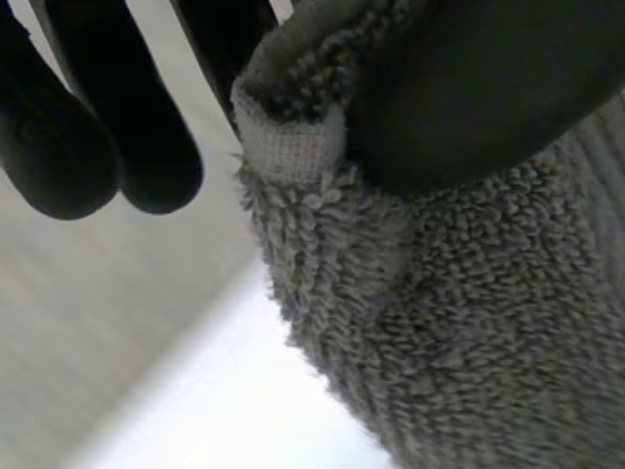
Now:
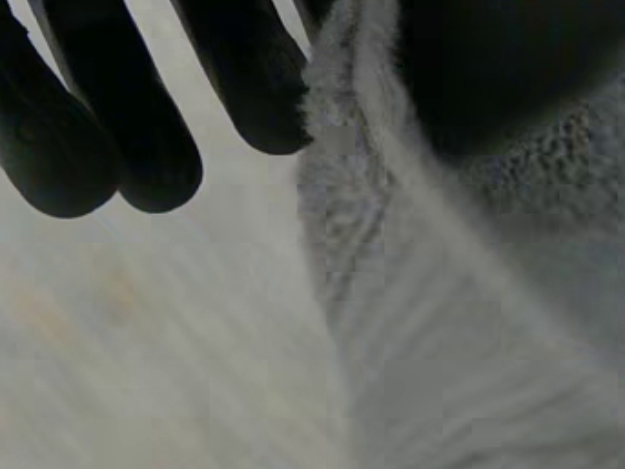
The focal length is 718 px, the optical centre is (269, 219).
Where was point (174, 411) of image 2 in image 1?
out of view
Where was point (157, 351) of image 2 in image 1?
out of view
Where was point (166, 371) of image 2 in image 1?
out of view
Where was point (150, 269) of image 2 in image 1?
out of view
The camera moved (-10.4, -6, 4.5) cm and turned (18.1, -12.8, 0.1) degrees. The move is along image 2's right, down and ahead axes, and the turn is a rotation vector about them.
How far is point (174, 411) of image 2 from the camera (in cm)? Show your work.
Same point in image 1: out of view, so can't triangulate
Depth ≈ 52.2 cm
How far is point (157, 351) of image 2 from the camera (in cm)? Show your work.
Same point in image 1: out of view, so can't triangulate
Depth ≈ 52.8 cm
